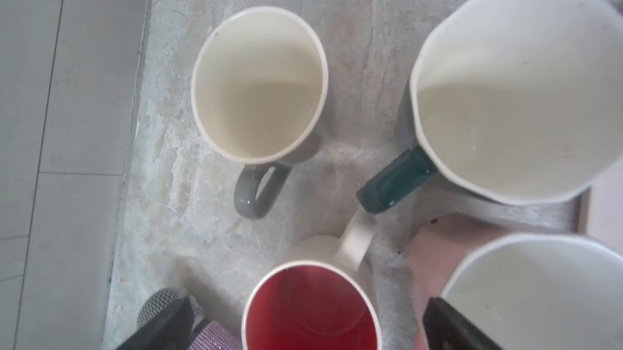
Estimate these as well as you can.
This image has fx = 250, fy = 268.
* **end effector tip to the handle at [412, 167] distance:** 7.5 centimetres.
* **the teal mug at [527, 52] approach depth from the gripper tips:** 6.3 centimetres.
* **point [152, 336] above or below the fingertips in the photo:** Below.
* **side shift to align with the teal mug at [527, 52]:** Right by 10.4 centimetres.
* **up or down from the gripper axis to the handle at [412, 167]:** Up.
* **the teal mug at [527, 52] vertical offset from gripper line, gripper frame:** Up by 8.2 centimetres.
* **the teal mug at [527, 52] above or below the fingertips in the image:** Above.
